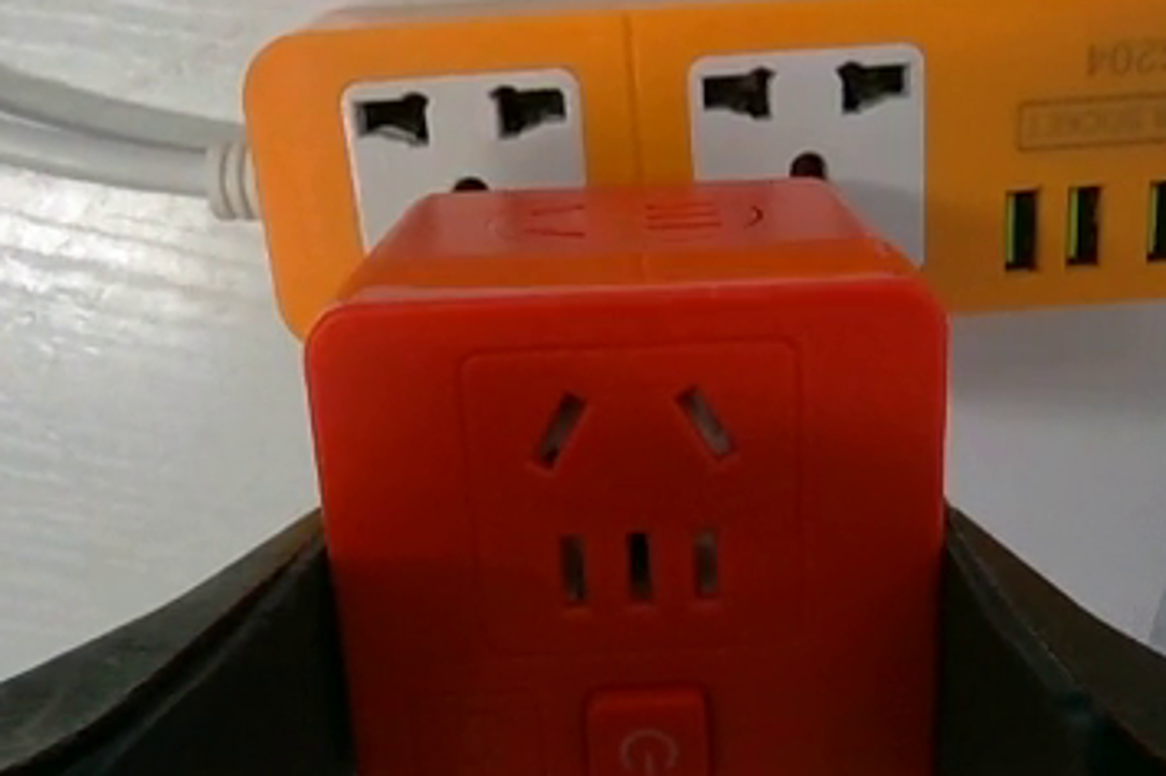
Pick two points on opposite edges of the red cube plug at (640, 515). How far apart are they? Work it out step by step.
Real size ≈ 5.7 cm
Edge pixels: (328, 528), (940, 504)
Apparent size = √((940 - 328)² + (528 - 504)²) = 612 px
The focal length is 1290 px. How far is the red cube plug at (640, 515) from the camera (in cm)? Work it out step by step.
Depth = focal length × real size / apparent size = 1290 × 5.7 / 612 = 12.0 cm
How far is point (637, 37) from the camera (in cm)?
18.2
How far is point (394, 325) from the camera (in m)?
0.11
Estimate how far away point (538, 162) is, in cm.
18.5
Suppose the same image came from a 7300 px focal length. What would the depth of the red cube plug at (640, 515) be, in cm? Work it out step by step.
Depth = focal length × real size / apparent size = 7300 × 5.7 / 612 = 68.0 cm
